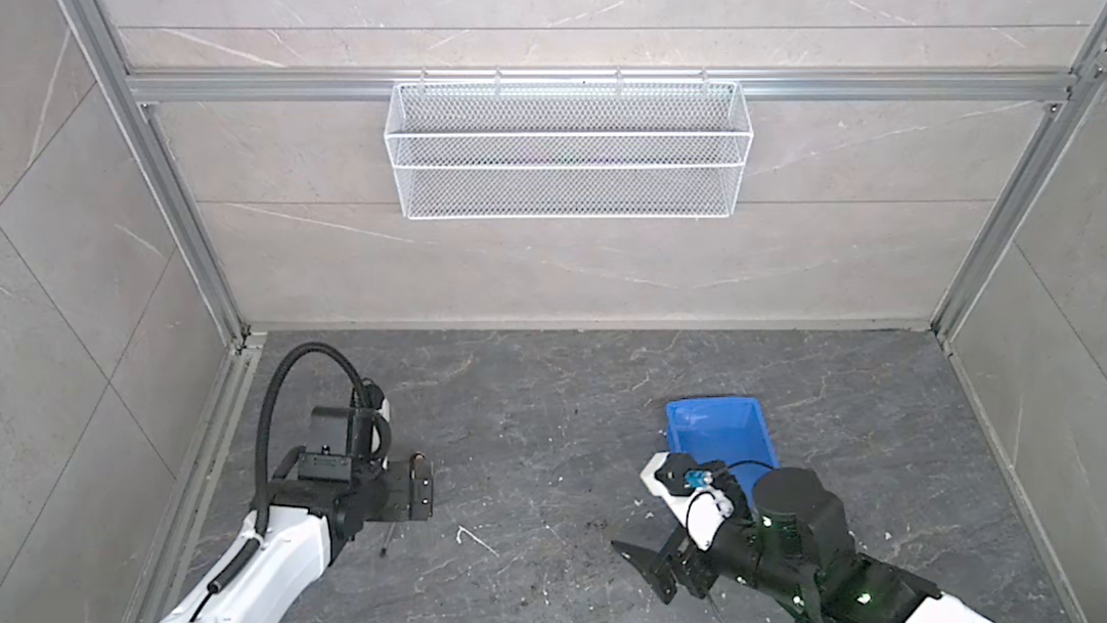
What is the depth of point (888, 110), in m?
0.986
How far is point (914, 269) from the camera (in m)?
1.190
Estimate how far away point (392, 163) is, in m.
0.896
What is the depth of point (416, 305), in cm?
125.1
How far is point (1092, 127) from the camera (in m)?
0.960
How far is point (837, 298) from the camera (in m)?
1.239
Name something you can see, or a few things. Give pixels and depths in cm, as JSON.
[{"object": "white wire mesh basket", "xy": [618, 160], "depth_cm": 90.1}]
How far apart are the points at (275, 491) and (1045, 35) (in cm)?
102.7
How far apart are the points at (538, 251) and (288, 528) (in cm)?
68.2
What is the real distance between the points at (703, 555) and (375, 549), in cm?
47.4
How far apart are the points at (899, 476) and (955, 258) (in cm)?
37.4
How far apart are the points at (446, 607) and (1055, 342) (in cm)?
88.5
